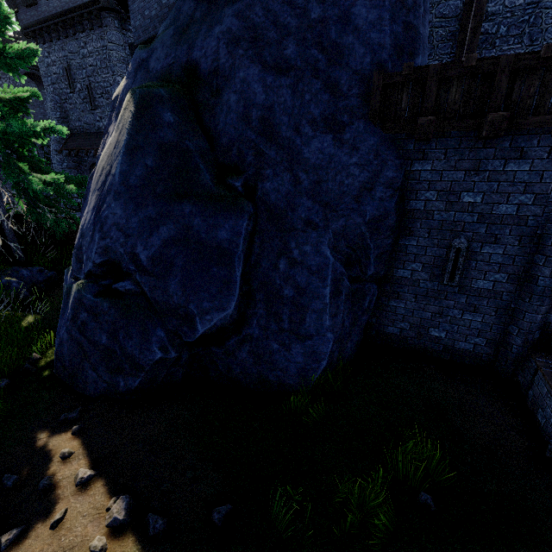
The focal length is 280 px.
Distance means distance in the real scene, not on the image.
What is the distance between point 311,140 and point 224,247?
107 inches

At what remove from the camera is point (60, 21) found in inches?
814

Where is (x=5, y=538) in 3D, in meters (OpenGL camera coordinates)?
(-3.31, -3.22, -3.38)

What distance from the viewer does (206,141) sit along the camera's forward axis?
19.1ft

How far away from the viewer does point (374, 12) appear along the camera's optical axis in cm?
535

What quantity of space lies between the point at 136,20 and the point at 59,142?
2163cm

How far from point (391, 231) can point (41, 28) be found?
106 feet

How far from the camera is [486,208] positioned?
518cm

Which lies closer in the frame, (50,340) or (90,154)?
(50,340)

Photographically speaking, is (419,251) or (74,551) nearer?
(74,551)

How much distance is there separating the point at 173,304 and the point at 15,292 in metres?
7.43

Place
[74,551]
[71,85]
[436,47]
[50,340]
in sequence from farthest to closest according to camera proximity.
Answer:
[71,85]
[436,47]
[50,340]
[74,551]

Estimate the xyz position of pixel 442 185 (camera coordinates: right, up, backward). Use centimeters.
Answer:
(323, 176, -534)

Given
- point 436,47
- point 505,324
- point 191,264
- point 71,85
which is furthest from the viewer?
point 71,85

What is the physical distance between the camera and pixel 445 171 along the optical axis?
5246mm

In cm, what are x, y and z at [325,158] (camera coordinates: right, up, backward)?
(97, 231, -543)

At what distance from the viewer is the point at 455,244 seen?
18.2ft

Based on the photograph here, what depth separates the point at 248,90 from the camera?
579cm

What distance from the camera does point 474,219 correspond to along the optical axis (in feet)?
17.4

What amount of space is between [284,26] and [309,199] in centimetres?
356

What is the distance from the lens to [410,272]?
6137 mm

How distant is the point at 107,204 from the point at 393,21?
261 inches

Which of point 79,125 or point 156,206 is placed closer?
point 156,206
